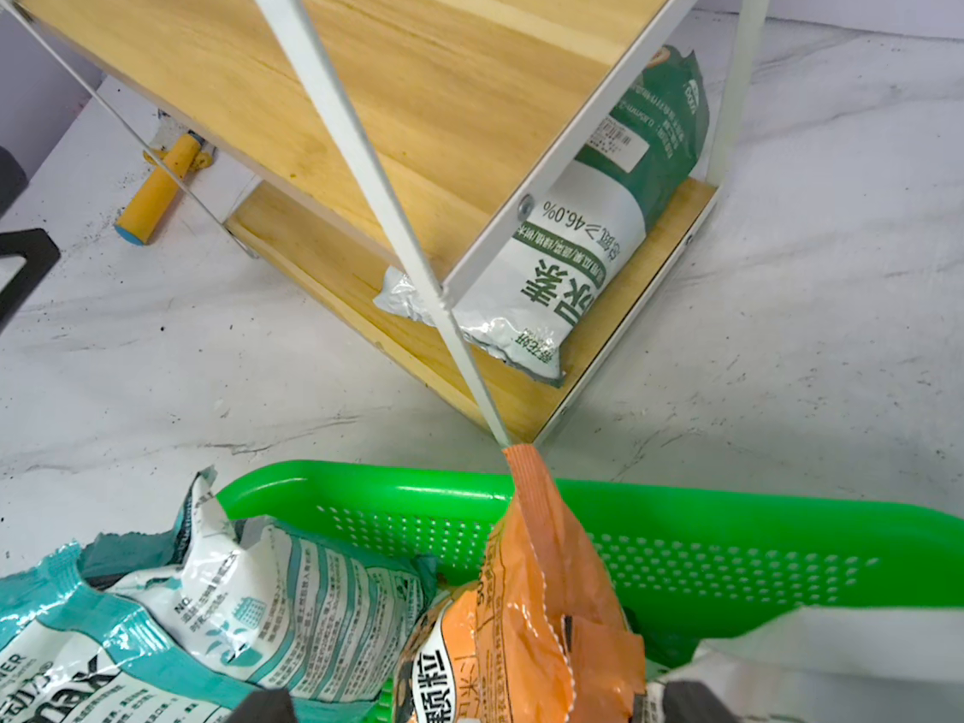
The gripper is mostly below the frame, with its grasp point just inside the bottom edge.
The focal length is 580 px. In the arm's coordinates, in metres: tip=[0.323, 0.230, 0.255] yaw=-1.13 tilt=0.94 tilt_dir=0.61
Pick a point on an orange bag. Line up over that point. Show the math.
Orange bag: at (529, 686)
Where the gripper would land: (534, 705)
Gap right in the image ≈ -0.001 m
Gap up in the image ≈ 0.005 m
Image right, in the arm's axes = (cos(yaw), sin(yaw)) = (cos(-1.13), sin(-1.13)) = (0.427, -0.904)
Image up, in the arm's axes = (-sin(yaw), cos(yaw)) = (0.904, 0.427)
Move = gap right · image right + gap up · image up = -0.001 · (0.427, -0.904) + 0.005 · (0.904, 0.427) = (0.004, 0.003) m
New position = tip + move = (0.323, 0.230) + (0.004, 0.003) = (0.327, 0.233) m
Distance to move = √(0.004² + 0.003²) = 0.005 m
Lined up to begin with (within 0.02 m)? 0.005 < 0.02, so yes
